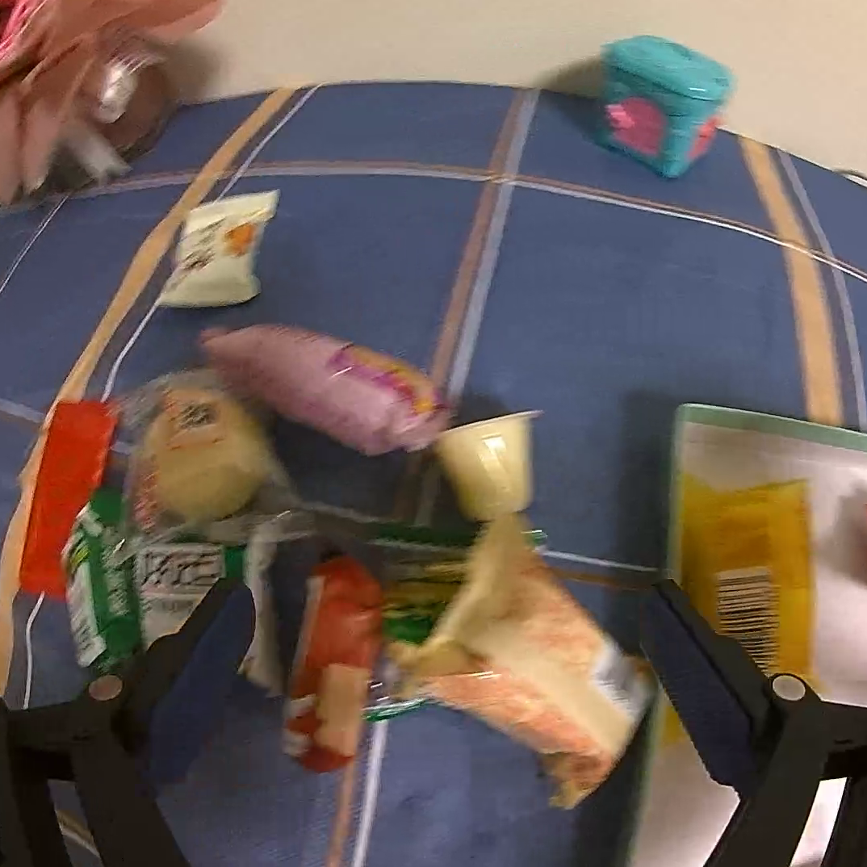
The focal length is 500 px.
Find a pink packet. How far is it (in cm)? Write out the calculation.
Position in the image: (323, 394)
Endpoints: (304, 425), (343, 341)
Span in the image = √((343 - 304)² + (425 - 341)²) = 93 px
Physical span ≈ 3.6 cm
Depth = focal length × physical span / span in the image = 500 × 3.6 / 93 = 19.4 cm
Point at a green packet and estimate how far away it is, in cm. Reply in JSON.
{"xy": [122, 588], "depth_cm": 16.8}
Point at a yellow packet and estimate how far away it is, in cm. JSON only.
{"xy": [748, 546], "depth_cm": 14.8}
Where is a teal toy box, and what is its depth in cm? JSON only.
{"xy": [663, 103], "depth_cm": 23.5}
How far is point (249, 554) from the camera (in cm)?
17.6
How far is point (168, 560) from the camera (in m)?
0.18
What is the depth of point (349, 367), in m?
0.18
